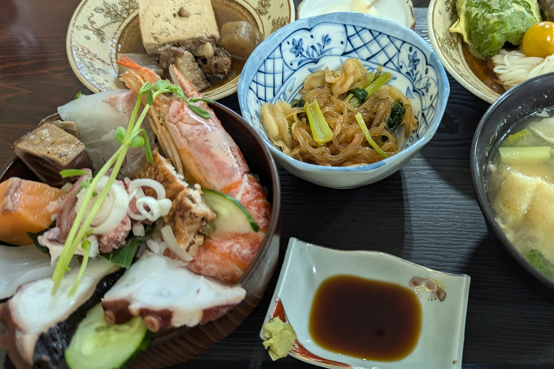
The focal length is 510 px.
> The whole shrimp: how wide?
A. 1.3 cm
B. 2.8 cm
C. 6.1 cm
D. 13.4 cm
B
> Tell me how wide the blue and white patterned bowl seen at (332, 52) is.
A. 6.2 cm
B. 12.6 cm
B
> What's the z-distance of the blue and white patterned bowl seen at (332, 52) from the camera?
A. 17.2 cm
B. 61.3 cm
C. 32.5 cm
C
